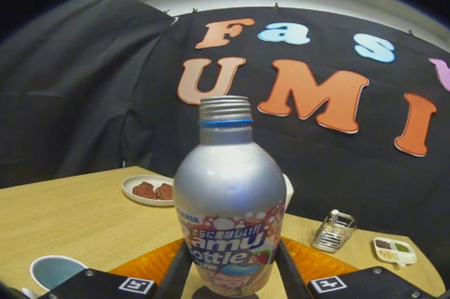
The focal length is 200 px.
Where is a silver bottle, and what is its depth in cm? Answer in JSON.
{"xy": [229, 200], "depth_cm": 9.2}
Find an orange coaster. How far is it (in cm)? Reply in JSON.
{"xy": [148, 268], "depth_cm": 9.8}
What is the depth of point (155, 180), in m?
0.638
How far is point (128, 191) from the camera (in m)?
0.512
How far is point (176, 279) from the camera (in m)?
0.097
